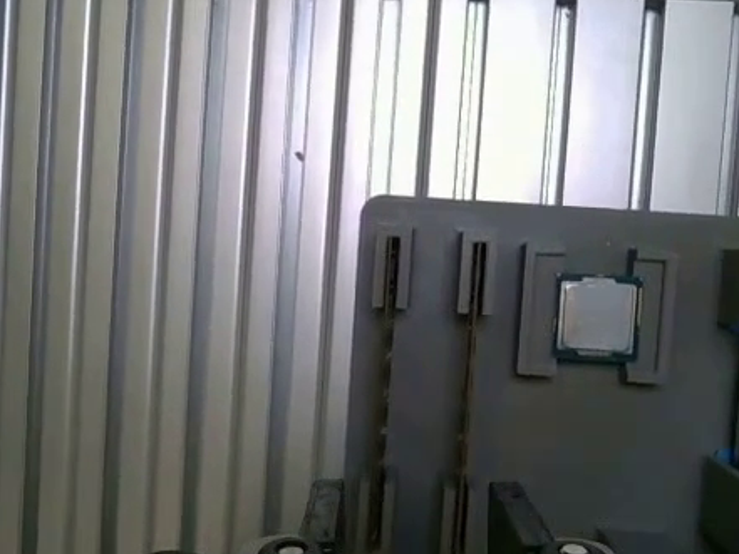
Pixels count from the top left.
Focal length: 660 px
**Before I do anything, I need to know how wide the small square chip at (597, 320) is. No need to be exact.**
It's about 3 centimeters across.

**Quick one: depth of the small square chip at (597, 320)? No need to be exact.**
28 centimeters, roughly.

